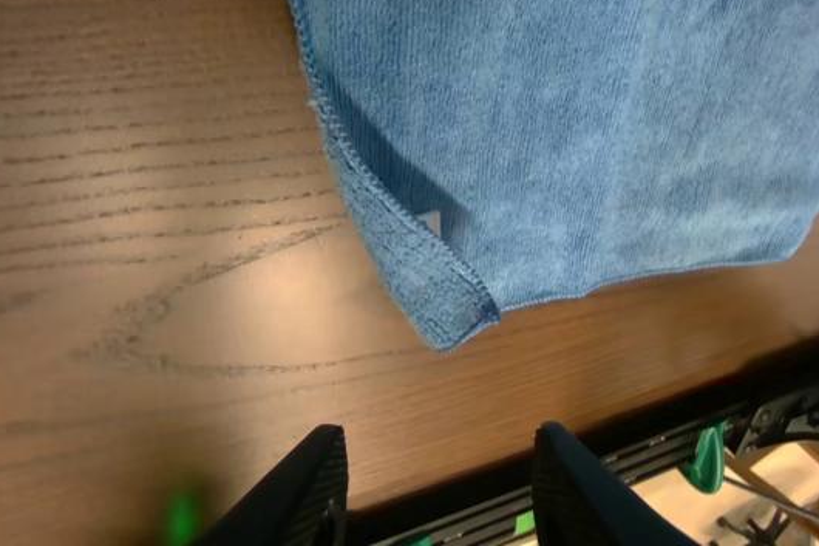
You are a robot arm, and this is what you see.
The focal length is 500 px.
Prompt: How should I move — left/right, up/down — so the gripper aims at the cloth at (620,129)?
Response: 0.082 m right, 0.031 m up

Prompt: Along the approach axis only, how far from the fingertips to the cloth?
Response: 0.149 m

